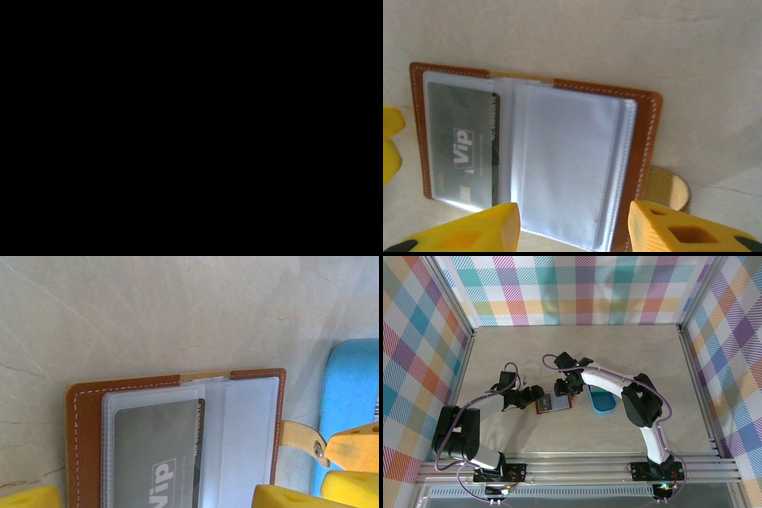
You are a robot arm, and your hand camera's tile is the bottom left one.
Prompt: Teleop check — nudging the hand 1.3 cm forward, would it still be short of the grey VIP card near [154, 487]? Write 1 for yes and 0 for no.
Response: 1

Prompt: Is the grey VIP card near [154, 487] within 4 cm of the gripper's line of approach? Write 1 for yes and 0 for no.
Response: 1

